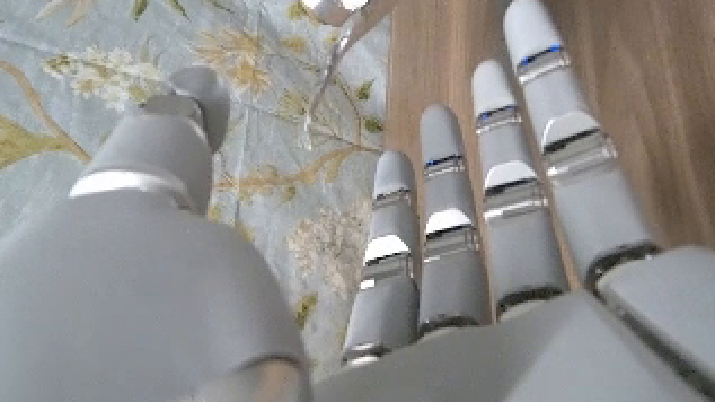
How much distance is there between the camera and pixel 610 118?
0.923ft

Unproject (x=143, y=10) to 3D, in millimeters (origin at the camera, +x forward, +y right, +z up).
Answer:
(589, -243, 200)

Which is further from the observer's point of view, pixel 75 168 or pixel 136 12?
pixel 136 12

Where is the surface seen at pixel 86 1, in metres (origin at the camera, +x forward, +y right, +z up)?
(0.567, -0.295, 0.201)

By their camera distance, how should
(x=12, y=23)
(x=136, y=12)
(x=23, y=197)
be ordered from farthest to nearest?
1. (x=136, y=12)
2. (x=12, y=23)
3. (x=23, y=197)

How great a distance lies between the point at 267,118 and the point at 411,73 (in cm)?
17.6

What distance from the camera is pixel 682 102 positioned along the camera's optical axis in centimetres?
23.8

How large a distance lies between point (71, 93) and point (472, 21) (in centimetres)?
39.6

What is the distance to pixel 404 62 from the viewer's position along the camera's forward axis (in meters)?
0.628

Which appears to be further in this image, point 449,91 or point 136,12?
point 136,12

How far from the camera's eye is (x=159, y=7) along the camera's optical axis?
0.598 metres

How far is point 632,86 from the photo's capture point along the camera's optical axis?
0.269 meters

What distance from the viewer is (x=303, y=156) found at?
1.930 feet

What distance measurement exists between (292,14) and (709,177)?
0.559 meters

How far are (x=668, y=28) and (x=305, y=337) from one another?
0.391 meters

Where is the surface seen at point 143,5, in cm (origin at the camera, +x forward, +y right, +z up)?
(59.2, -24.5, 20.6)

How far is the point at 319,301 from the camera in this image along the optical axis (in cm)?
52.8

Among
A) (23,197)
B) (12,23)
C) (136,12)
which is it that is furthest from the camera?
(136,12)

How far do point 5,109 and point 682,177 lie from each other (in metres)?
0.538

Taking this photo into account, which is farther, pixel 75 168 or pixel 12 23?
pixel 12 23

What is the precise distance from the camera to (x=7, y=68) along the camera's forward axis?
0.496 m

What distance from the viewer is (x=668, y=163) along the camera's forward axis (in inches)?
9.39

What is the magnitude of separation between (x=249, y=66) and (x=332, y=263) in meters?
0.241
